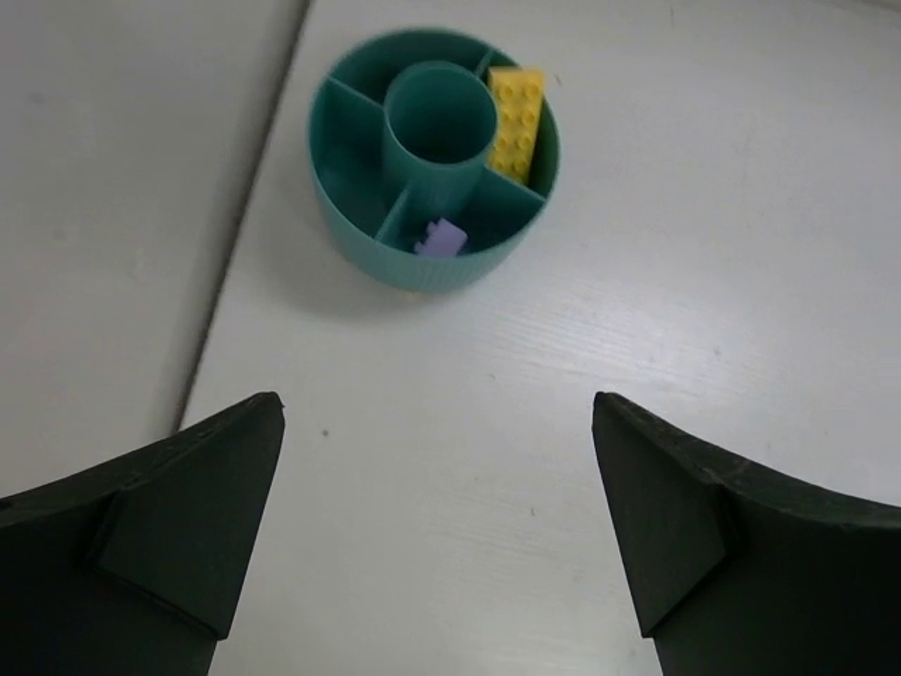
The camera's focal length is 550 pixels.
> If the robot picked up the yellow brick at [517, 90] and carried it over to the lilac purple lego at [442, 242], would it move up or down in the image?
down
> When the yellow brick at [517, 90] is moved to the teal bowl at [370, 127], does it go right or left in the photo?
left
